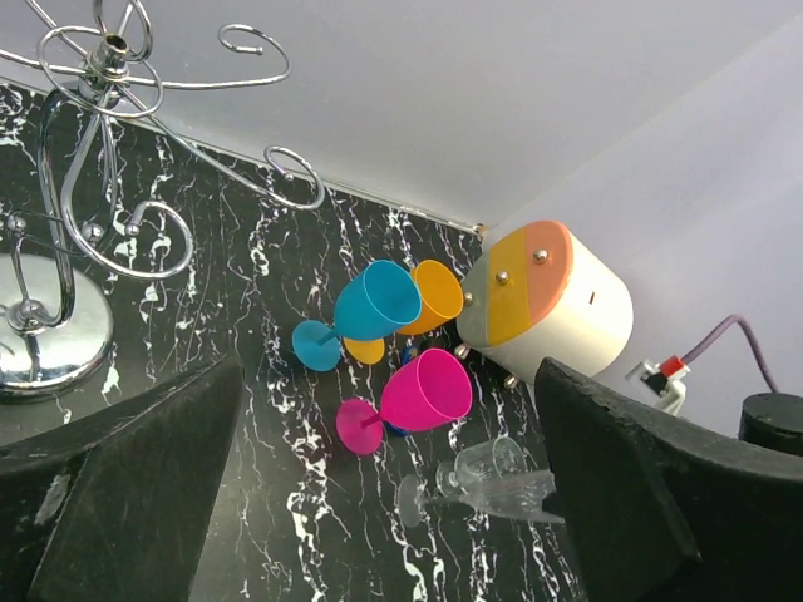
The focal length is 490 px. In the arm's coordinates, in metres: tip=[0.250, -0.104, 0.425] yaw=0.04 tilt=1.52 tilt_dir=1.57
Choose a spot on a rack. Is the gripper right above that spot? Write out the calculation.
Rack: pixel (70, 344)
Going straight down, the gripper lands at: (76, 551)
Error right in the picture ≈ -0.067 m
Error up in the picture ≈ 0.165 m
Picture right, in the arm's axes = (cos(yaw), sin(yaw)) = (cos(0.04), sin(0.04)) = (0.999, 0.040)
Picture up, in the arm's axes = (-sin(yaw), cos(yaw)) = (-0.040, 0.999)
Move = error right × picture right + error up × picture up = -0.067 × (0.999, 0.040) + 0.165 × (-0.040, 0.999) = (-0.074, 0.162) m
Target = tip + move = (0.250, -0.104) + (-0.074, 0.162) = (0.176, 0.058) m
Distance to move = √((-0.074)² + 0.162²) = 0.178 m
Lined up (within 0.02 m)? 0.178 ≥ 0.02, so no
